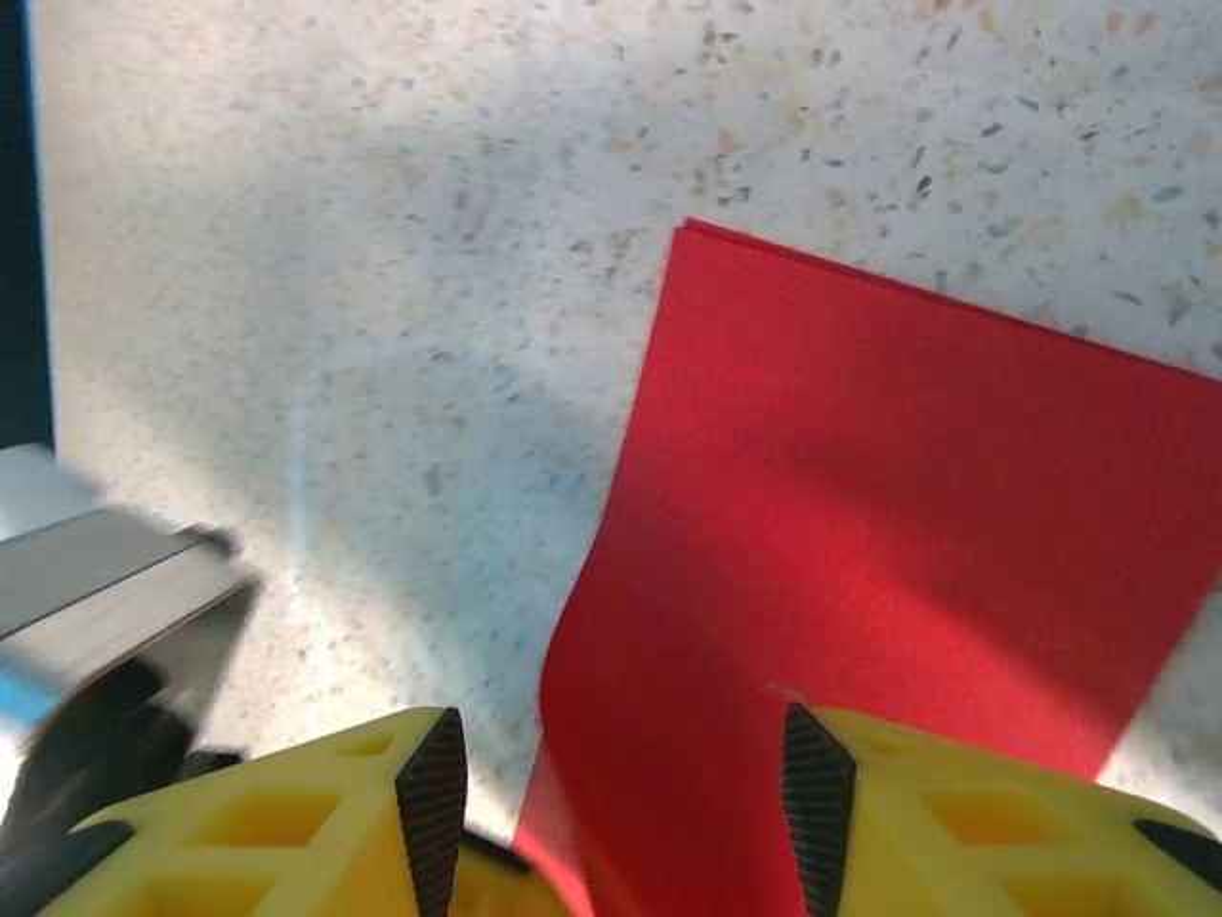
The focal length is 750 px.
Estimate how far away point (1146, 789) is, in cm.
9.6
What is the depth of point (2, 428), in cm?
50.1
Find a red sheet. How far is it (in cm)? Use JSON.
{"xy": [905, 505], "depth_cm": 11.4}
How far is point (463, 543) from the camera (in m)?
0.20
